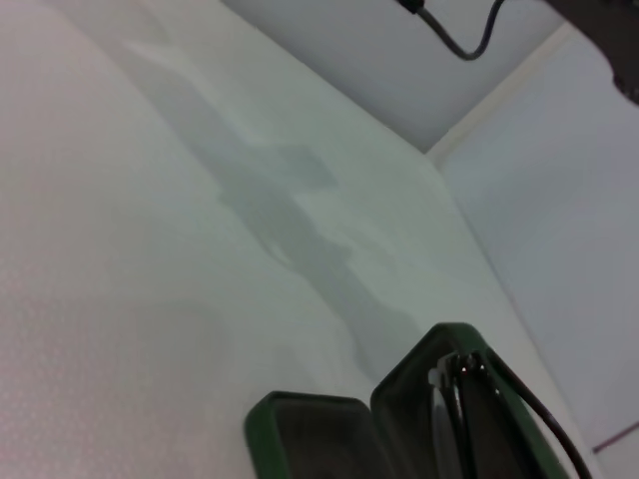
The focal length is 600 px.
Input: What's the z-distance of the surface at (438, 72) from the camera (millimetres)? Just the number.
Output: 667
Input: Which is nearer to the camera, would you say: the surface at (26, 110) or the surface at (396, 107)?
Output: surface at (26, 110)
Input: Which object has the greater depth, the surface at (333, 223) or the surface at (431, 277)?
Output: surface at (431, 277)
